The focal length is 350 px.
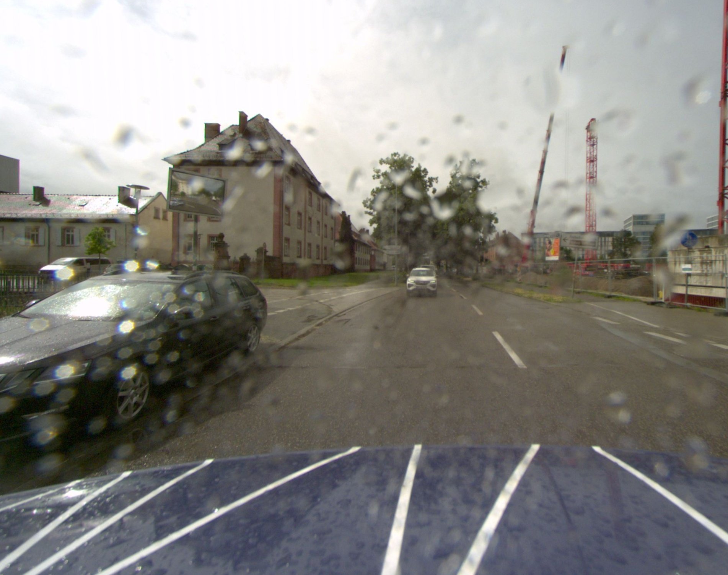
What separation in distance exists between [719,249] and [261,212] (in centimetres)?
3473

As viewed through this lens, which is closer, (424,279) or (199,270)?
(424,279)

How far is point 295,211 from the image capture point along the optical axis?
131 ft

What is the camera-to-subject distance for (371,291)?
2241 centimetres

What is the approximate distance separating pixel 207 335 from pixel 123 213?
41735mm

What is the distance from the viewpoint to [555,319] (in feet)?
33.7

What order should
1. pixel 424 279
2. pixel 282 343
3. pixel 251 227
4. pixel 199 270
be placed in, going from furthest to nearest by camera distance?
pixel 251 227 > pixel 199 270 > pixel 424 279 > pixel 282 343

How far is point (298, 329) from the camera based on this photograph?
9.84 m

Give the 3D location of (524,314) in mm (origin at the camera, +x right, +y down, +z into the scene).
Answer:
(5576, 964, 11417)

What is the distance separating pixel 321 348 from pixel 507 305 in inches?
393

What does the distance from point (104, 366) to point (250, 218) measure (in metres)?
34.7

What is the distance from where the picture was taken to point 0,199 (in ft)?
144

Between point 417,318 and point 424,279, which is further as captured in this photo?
point 424,279

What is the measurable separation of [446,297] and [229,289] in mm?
13412

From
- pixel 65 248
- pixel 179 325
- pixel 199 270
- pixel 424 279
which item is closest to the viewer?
pixel 179 325

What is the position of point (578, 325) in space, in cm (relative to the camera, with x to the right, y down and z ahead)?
(615, 112, 923)

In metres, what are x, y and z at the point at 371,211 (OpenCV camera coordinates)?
(0.88, -7.30, 33.60)

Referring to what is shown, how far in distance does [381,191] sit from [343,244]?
1622 inches

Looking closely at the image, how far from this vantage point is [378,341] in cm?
796

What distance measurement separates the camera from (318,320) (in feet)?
37.1

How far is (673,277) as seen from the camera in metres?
14.2

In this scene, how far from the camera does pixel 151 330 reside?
4382 millimetres

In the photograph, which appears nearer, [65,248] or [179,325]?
[179,325]
